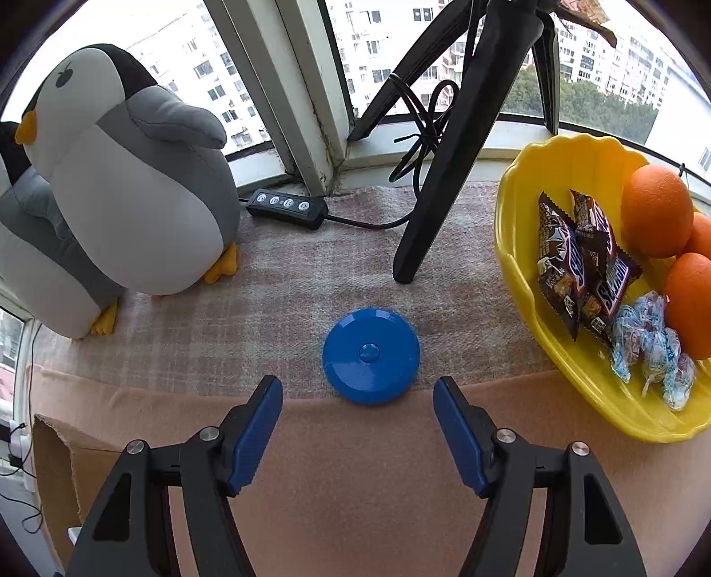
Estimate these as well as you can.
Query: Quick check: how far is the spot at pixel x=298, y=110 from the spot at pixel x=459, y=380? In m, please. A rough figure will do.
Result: 0.18 m
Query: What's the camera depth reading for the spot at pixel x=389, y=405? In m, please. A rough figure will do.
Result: 0.13 m
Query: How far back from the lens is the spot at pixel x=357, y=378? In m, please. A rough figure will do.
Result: 0.13 m
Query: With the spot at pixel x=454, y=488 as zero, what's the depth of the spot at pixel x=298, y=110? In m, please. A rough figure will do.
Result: 0.03 m
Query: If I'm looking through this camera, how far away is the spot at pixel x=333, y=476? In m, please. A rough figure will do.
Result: 0.12 m
